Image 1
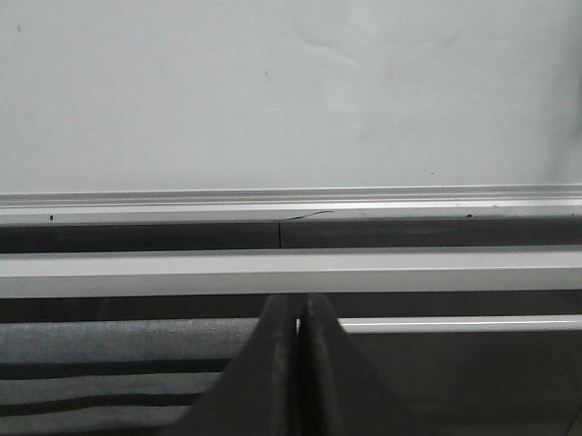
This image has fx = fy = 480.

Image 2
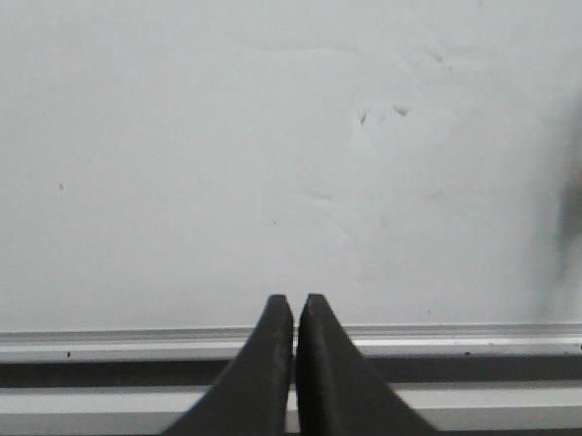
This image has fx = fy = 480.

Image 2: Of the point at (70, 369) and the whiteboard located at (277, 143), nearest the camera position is the whiteboard located at (277, 143).
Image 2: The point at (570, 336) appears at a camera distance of 27.6 centimetres.
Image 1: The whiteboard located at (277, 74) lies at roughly 21.8 centimetres from the camera.
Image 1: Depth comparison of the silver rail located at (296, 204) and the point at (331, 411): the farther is the silver rail located at (296, 204).
